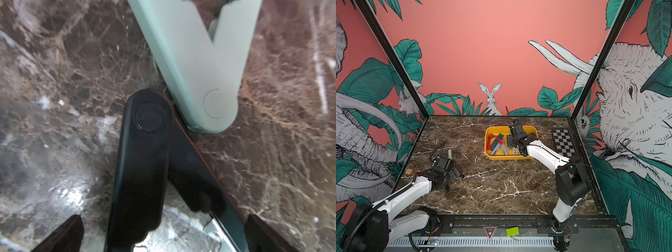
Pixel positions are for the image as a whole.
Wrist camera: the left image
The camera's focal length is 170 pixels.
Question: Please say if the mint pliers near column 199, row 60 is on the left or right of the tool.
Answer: I'm going with right.

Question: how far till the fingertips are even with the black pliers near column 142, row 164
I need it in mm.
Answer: That'd be 14 millimeters.

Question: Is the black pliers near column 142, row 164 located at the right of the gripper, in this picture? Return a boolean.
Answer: false

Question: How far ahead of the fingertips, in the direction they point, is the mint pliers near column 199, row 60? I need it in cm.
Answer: Approx. 4.5 centimeters.

